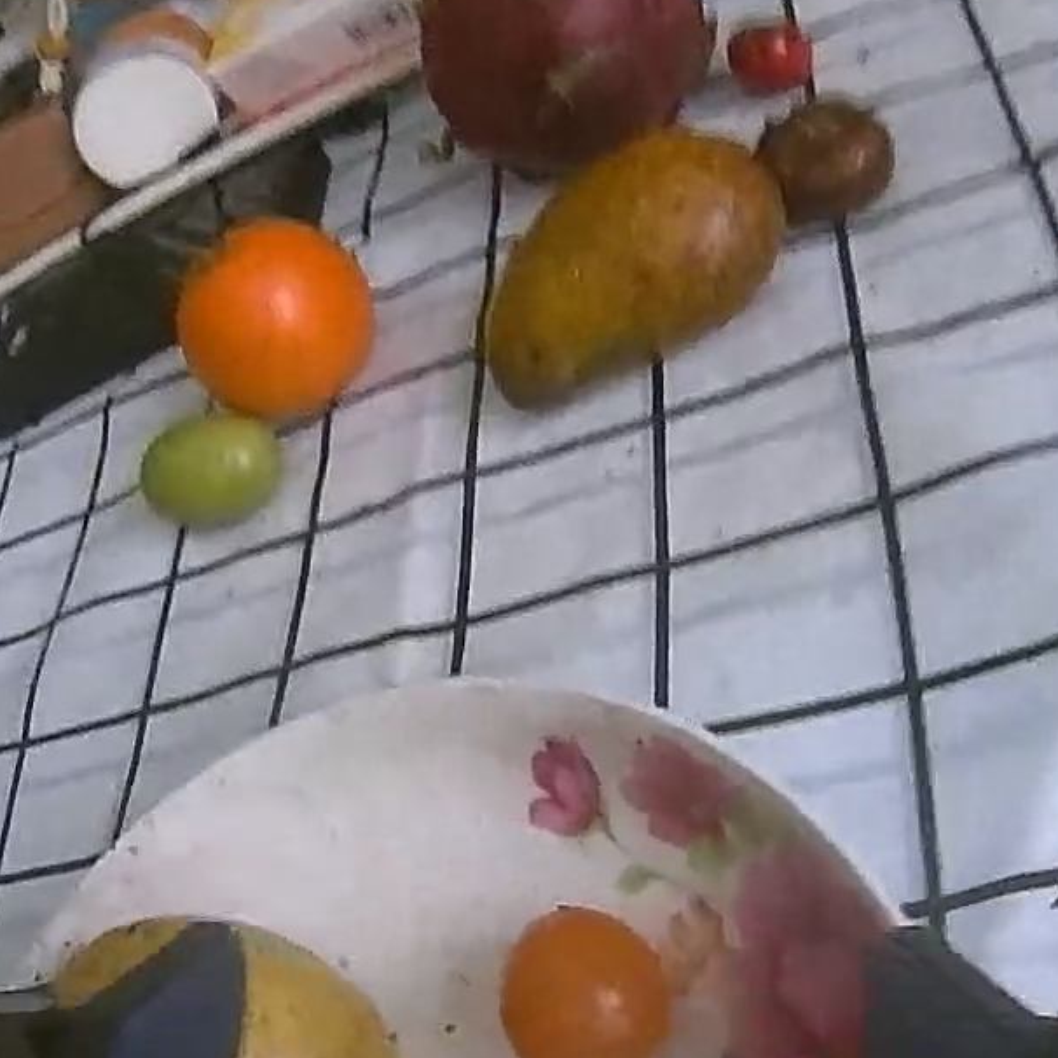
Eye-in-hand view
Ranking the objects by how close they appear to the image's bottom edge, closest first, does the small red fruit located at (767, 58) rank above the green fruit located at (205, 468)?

No.

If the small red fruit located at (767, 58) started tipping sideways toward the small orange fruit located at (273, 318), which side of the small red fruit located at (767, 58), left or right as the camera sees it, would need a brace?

Left.

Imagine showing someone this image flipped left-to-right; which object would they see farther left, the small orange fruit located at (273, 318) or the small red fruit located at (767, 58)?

The small red fruit.

